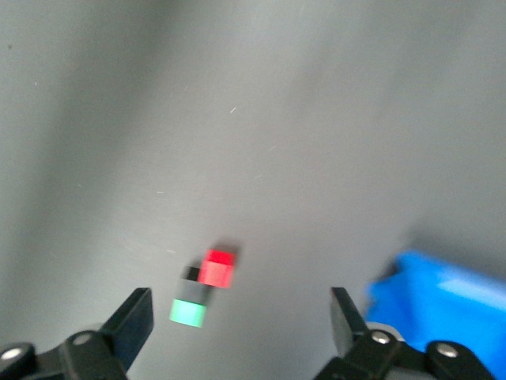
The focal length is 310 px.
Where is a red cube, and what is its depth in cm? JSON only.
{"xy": [217, 269], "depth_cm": 40.2}
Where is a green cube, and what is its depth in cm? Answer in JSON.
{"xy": [186, 313], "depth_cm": 41.2}
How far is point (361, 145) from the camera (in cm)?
40.2
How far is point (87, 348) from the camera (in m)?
0.102
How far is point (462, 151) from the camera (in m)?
0.408
